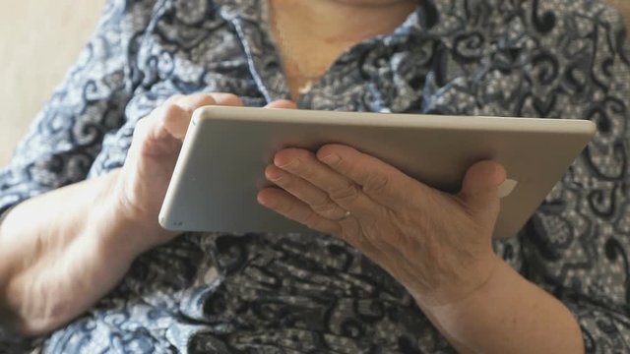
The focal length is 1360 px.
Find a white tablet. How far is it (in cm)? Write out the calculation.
Pixel: (381, 136)
Endpoints: (174, 171), (585, 145)
Size in pixels = sqrt((585 - 174)^2 + (171 - 145)^2) = 412 px
Real size ≈ 24.0 cm
Distance = focal length * real size / size in pixels = 1360 * 24.0 / 412 = 79.2 cm
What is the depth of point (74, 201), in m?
1.008
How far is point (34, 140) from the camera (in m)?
1.076
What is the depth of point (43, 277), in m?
1.014
